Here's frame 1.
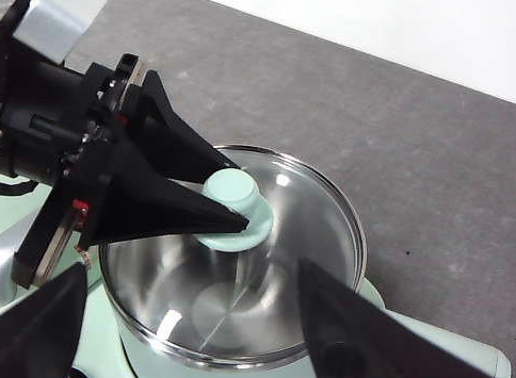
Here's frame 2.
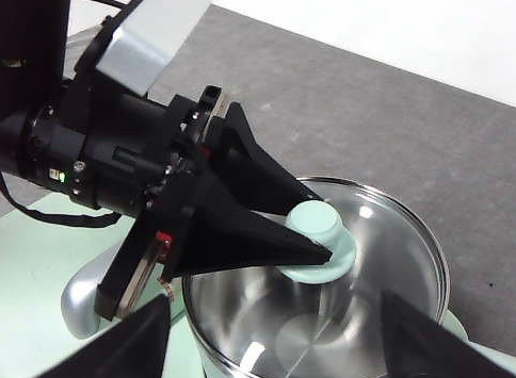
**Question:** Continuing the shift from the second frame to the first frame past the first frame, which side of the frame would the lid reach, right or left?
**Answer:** left

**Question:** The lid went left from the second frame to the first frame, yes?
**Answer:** yes

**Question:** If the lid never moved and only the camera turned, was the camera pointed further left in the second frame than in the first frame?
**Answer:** yes

